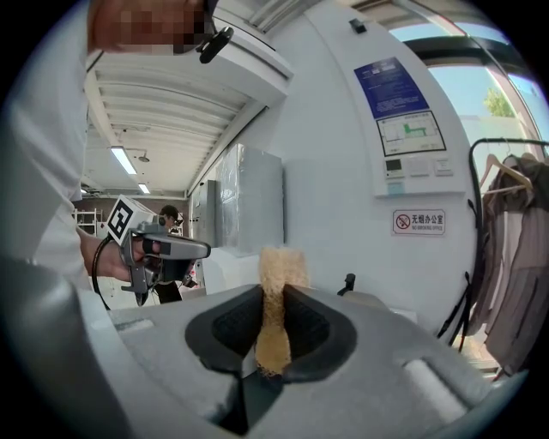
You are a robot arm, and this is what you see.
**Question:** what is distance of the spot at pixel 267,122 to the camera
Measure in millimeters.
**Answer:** 1159 mm

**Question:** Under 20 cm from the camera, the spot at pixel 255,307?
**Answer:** Yes

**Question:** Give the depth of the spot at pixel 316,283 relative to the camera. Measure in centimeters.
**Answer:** 75.9 cm

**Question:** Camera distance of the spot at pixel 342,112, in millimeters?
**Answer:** 602 mm

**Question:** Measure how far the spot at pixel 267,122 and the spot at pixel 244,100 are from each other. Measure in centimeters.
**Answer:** 54.1 cm

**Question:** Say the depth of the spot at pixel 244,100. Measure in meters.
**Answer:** 1.240 m

